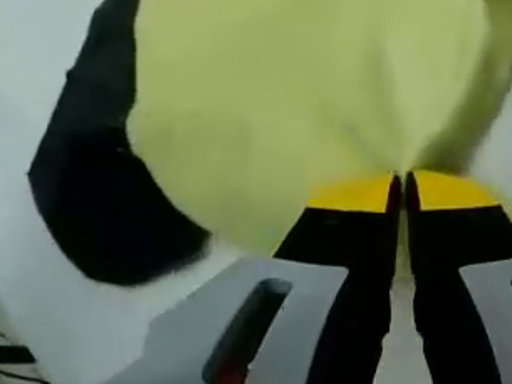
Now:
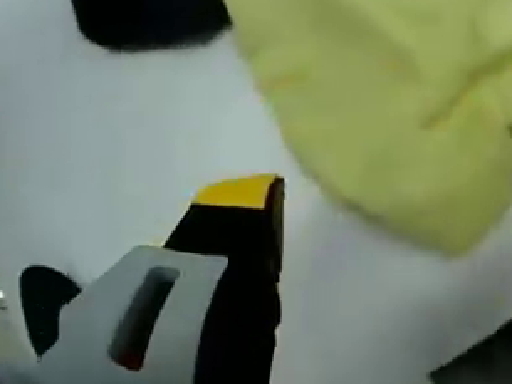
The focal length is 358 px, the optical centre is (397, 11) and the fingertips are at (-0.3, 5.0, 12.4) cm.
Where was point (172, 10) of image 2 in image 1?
[149, 237]
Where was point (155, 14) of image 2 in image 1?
[137, 244]
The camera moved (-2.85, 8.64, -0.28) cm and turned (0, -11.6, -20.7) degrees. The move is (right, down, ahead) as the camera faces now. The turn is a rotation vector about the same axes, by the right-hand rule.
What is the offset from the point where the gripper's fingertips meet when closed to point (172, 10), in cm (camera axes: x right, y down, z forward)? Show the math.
In image 1: (149, 237)
Lens distortion: too large to triangulate
Depth by eye ≈ 18.9 cm
Right of the camera ≈ -13.9 cm
Down from the camera ≈ 0.0 cm
Offset = (right, down, depth) − fingertips = (-13.9, 0.0, 18.9) − (-0.3, 5.0, 12.4) = (-13.6, -5.0, 6.5) cm
Between the fingers? no
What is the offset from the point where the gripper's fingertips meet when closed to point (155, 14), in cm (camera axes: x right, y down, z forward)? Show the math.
In image 1: (137, 244)
Lens distortion: too large to triangulate
Depth by eye ≈ 18.7 cm
Right of the camera ≈ -15.2 cm
Down from the camera ≈ 0.2 cm
Offset = (right, down, depth) − fingertips = (-15.2, 0.2, 18.7) − (-0.3, 5.0, 12.4) = (-14.9, -4.8, 6.3) cm
Between the fingers? no
